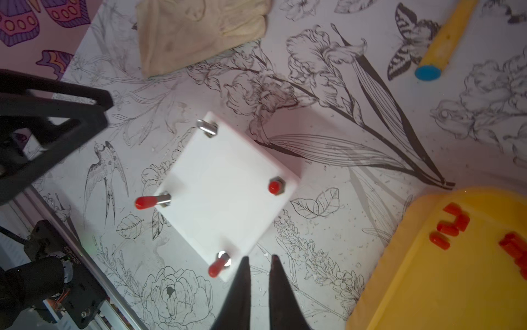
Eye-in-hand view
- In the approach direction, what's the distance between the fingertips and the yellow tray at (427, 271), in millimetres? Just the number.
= 82
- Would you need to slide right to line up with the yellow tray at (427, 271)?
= yes
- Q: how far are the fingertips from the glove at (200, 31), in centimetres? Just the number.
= 34.0
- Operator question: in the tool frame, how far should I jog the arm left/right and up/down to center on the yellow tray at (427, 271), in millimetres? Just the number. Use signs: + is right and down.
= (200, 119)
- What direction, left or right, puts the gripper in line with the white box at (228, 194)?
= left
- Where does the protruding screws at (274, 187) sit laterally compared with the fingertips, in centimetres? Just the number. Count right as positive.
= 1.1
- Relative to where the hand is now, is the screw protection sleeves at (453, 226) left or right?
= right
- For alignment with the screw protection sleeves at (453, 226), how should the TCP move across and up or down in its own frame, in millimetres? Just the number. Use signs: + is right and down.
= (224, 70)
